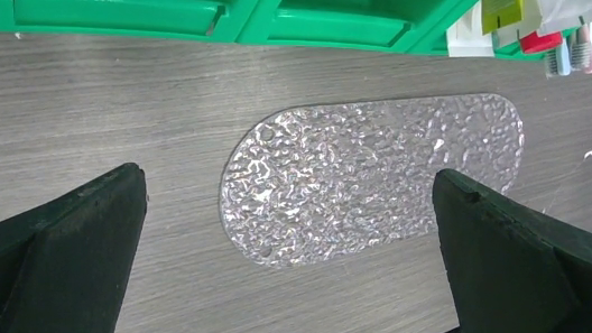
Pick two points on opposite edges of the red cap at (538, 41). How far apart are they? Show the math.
Real size ≈ 2.6 cm
Edge pixels: (522, 44), (561, 39)
Size in pixels = √((561 − 522)² + (44 − 39)²) = 39 px
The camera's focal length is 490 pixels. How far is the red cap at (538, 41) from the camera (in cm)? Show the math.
Depth = focal length × real size / size in pixels = 490 × 2.6 / 39 = 32.7 cm
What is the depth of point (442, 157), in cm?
40.5
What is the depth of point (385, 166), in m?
0.377
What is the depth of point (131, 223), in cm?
13.5
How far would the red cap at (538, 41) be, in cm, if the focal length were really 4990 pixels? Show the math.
Depth = focal length × real size / size in pixels = 4990 × 2.6 / 39 = 332.7 cm
